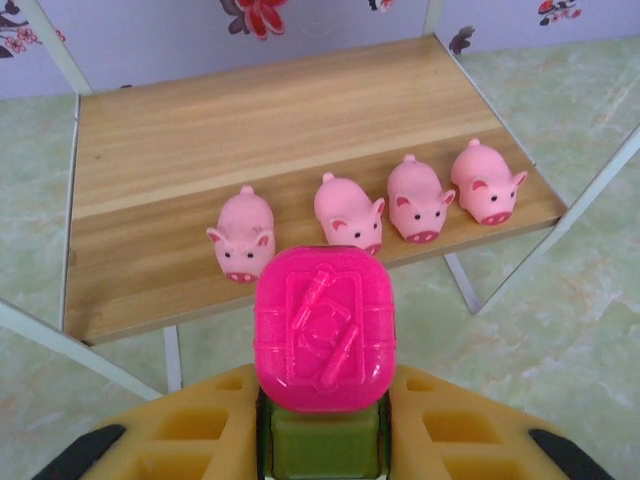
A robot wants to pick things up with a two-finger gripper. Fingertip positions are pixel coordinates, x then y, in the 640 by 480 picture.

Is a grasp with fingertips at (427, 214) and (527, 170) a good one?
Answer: No

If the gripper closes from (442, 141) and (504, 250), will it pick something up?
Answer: Yes

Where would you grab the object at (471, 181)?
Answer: [[439, 185], [523, 192]]

